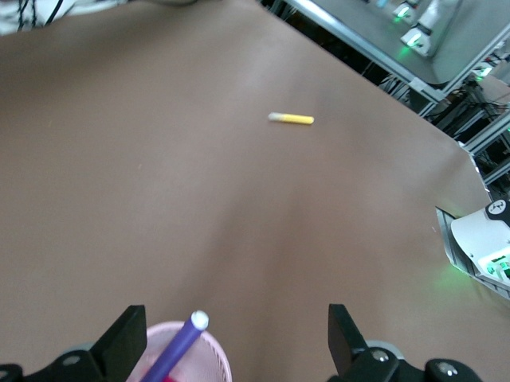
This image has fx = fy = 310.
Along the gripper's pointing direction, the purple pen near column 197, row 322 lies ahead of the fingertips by 5.5 centimeters.
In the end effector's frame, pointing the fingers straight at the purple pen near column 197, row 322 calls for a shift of 3.3 centimeters to the left and 3.6 centimeters down.
